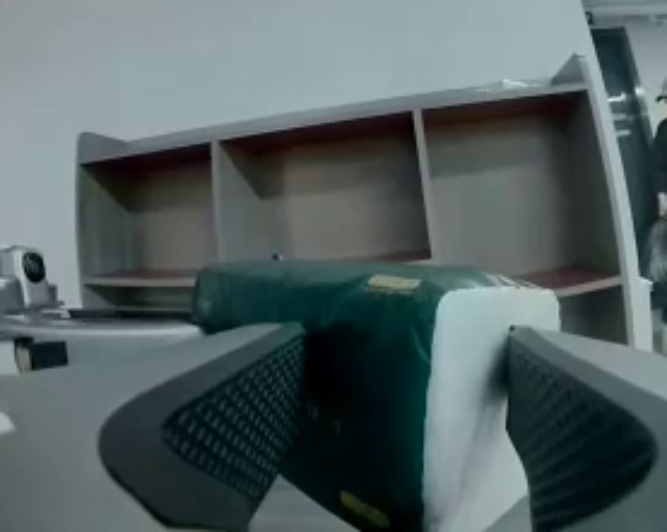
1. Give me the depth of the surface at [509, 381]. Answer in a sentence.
It's roughly 0.097 m from the lens.
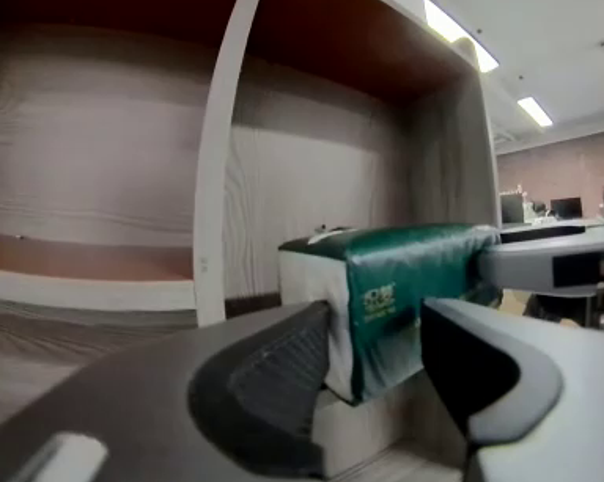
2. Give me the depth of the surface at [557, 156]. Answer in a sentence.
It's roughly 2.368 m from the lens.
